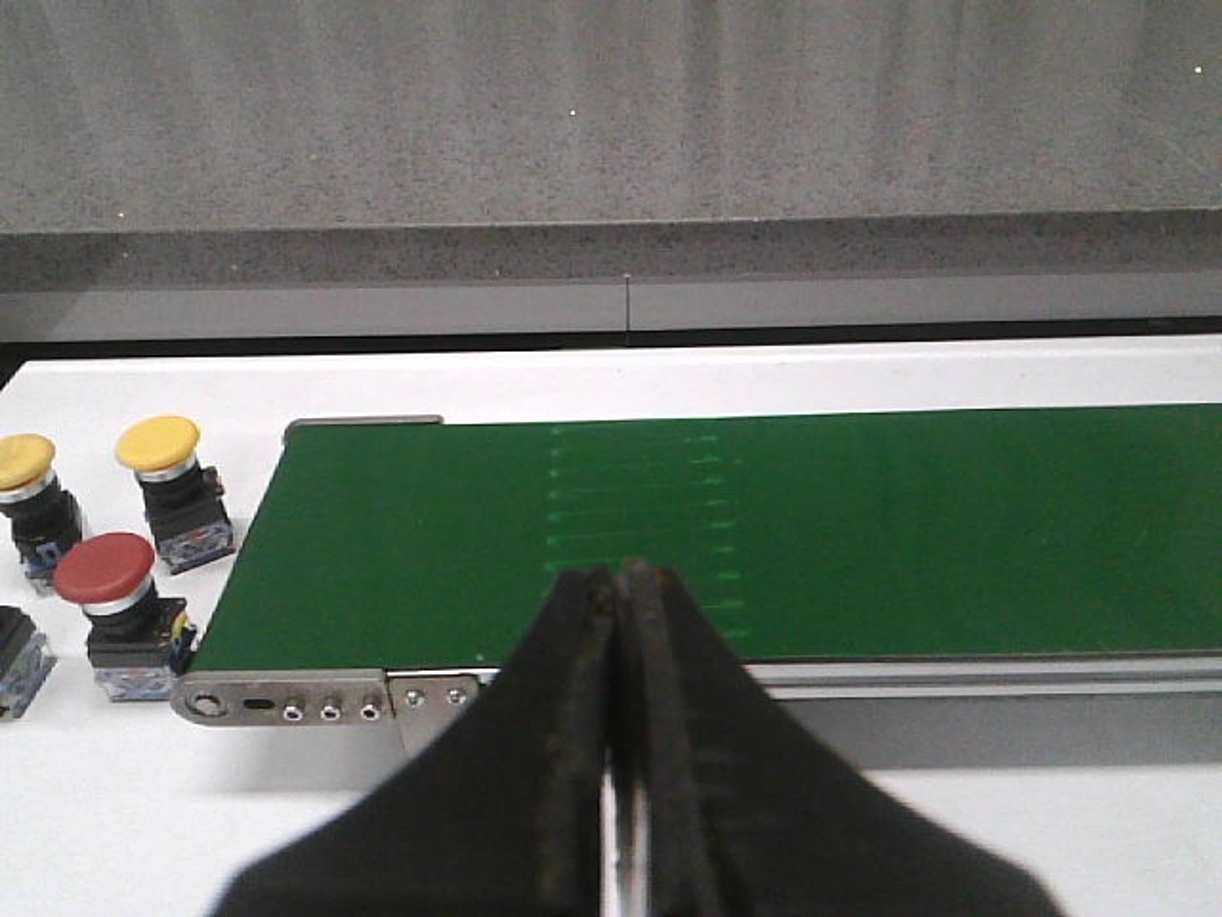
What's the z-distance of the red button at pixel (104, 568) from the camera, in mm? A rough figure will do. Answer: about 388 millimeters
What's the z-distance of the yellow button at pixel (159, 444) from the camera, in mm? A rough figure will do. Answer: about 453 millimeters
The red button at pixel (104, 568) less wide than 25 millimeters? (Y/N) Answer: N
